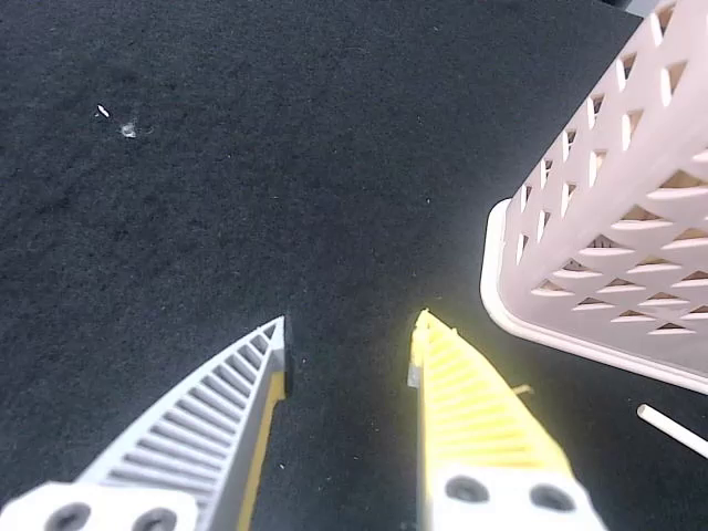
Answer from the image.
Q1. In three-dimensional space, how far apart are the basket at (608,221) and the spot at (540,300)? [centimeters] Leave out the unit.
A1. 4.8

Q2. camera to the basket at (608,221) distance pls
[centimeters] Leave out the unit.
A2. 14.4

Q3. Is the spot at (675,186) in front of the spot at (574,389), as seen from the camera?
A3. Yes

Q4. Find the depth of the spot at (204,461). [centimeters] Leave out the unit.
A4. 8.6

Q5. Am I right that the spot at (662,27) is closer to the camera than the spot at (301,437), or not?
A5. Yes

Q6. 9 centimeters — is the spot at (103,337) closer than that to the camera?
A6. No

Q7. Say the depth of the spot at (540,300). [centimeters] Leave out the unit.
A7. 18.4

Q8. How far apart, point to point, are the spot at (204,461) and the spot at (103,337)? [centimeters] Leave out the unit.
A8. 10.5

